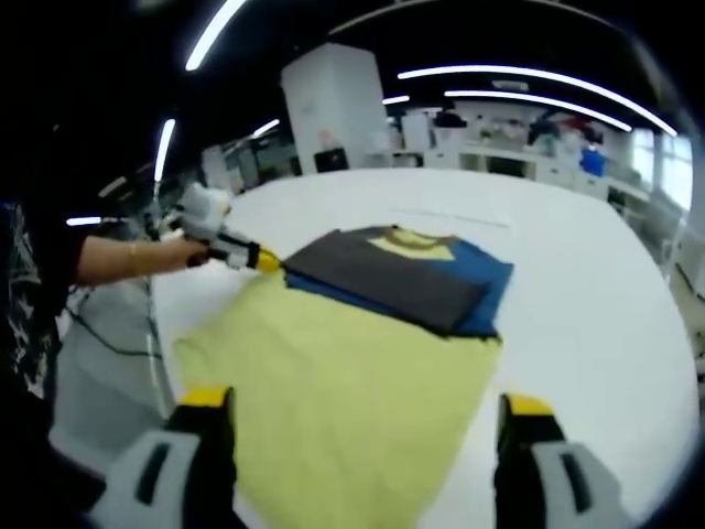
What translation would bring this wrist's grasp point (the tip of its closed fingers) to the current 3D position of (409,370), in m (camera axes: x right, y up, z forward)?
(0.031, -0.021, 0.064)

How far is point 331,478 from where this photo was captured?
0.399 feet

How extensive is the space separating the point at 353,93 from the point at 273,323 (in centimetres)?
323.6

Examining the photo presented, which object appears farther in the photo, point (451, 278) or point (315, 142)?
point (315, 142)

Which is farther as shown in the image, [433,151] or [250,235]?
[433,151]

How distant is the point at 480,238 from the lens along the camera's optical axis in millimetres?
366

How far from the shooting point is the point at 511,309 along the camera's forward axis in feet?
0.732

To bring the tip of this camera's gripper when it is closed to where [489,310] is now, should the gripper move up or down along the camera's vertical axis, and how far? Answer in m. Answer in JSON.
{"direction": "up", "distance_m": 0.029}

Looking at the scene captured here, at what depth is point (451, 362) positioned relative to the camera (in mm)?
189

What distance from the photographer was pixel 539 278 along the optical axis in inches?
9.98

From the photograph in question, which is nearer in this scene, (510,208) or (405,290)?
(405,290)

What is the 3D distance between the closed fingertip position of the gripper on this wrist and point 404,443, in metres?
0.065

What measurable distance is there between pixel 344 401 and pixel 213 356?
0.184 m

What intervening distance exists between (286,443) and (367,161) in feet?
10.501

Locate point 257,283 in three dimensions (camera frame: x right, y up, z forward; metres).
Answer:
(-0.178, 0.002, 0.365)

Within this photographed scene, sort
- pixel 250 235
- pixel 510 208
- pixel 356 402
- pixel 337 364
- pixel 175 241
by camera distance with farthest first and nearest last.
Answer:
pixel 250 235 > pixel 510 208 > pixel 175 241 > pixel 337 364 > pixel 356 402

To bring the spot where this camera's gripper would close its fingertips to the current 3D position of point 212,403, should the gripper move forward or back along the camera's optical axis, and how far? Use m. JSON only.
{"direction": "back", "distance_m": 0.053}

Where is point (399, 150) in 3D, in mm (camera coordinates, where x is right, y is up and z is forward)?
(436, 1560, 2330)

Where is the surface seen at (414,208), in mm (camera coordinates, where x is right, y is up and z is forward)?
(129, 185, 531)

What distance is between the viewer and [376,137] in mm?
2369

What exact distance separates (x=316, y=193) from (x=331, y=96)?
2.316 metres

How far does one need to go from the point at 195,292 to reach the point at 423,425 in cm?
47.0

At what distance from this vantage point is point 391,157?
2.971 meters

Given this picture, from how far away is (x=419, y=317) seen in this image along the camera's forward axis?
23.4cm

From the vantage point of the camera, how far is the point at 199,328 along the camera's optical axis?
0.288m

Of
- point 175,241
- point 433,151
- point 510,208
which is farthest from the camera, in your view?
point 433,151

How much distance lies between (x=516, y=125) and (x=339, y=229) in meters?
6.341
